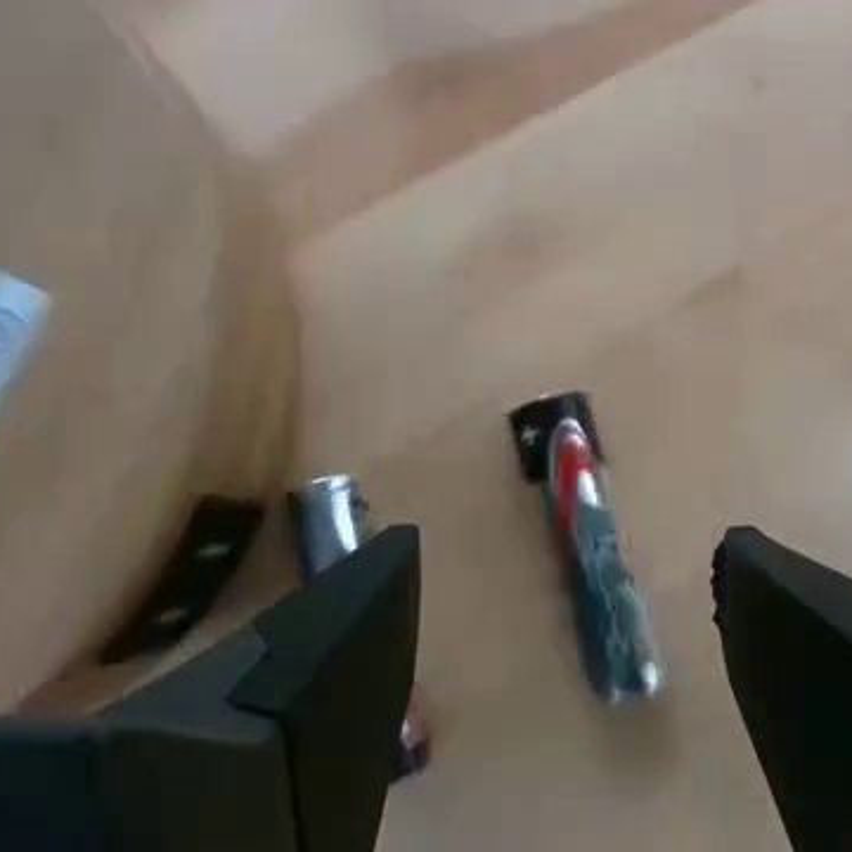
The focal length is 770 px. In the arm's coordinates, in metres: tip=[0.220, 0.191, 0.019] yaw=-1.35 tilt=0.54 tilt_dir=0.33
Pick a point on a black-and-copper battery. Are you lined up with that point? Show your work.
Black-and-copper battery: pixel (557, 439)
Spot straight below the gripper: (575, 568)
Offset right in the image: about -0.003 m
Offset up in the image: about 0.022 m
Image right, in the arm's axes = (cos(yaw), sin(yaw)) = (cos(-1.35), sin(-1.35)) = (0.219, -0.976)
Image up, in the arm's axes = (-sin(yaw), cos(yaw)) = (0.976, 0.219)
Move = offset right * image right + offset up * image up = -0.003 * (0.219, -0.976) + 0.022 * (0.976, 0.219) = (0.021, 0.008) m
Target = tip + move = (0.220, 0.191) + (0.021, 0.008) = (0.241, 0.199) m
Length of the move = sqrt(0.021^2 + 0.008^2) = 0.022 m
Lined up (within 0.02 m)? 0.022 >= 0.02, so no
